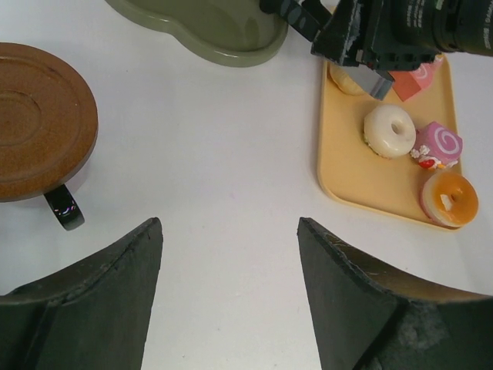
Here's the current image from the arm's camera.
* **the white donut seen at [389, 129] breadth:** 7 centimeters.
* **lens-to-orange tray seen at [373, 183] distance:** 41 centimeters.
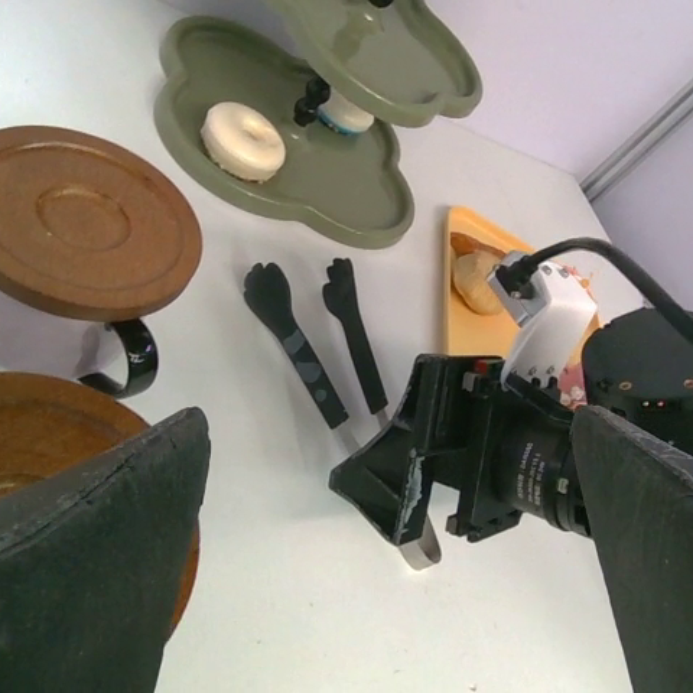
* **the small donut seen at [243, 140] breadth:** 7 centimeters.
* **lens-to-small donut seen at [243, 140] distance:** 49 centimeters.
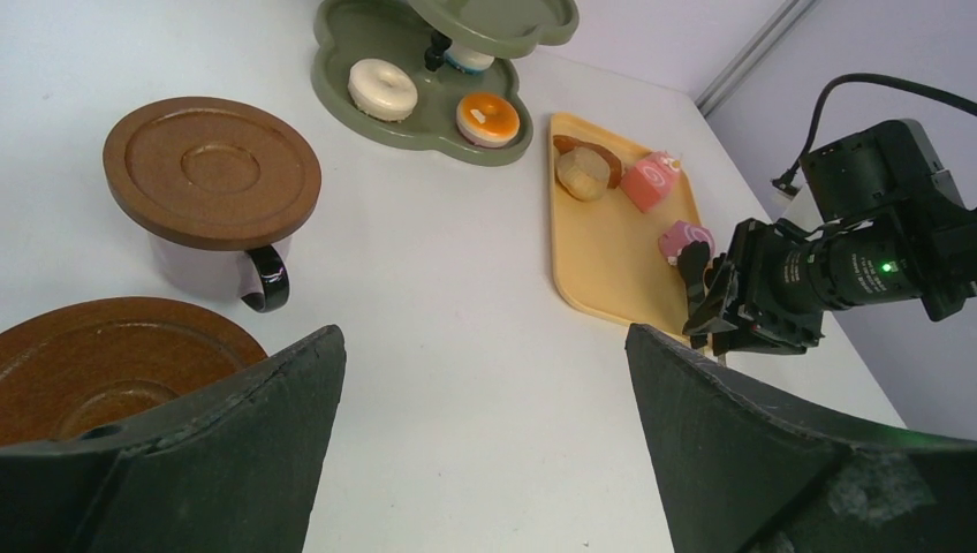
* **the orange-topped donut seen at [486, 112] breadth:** 7 centimeters.
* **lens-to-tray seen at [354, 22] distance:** 57 centimeters.
